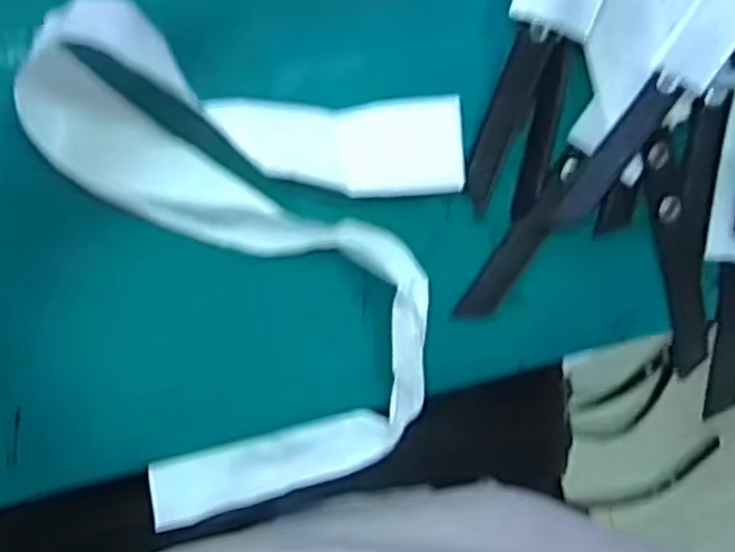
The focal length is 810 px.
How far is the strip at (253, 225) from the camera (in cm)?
41.1
